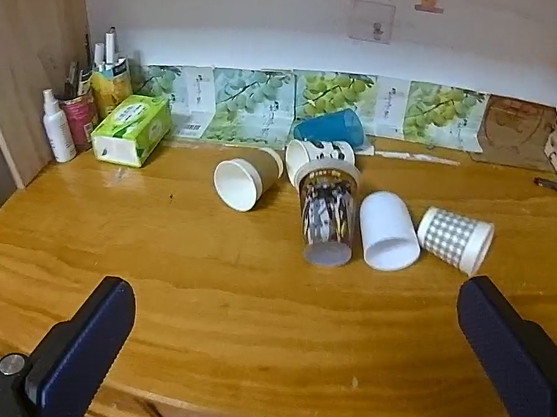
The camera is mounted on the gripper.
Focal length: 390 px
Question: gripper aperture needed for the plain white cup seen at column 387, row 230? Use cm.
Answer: 6.2 centimetres

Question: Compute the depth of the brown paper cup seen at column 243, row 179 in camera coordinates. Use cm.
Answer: 50.6 centimetres

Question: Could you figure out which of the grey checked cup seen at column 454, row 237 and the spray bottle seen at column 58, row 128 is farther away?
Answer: the spray bottle

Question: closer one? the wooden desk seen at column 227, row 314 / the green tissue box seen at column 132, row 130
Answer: the wooden desk

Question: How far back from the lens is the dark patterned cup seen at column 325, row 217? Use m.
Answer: 0.432 metres

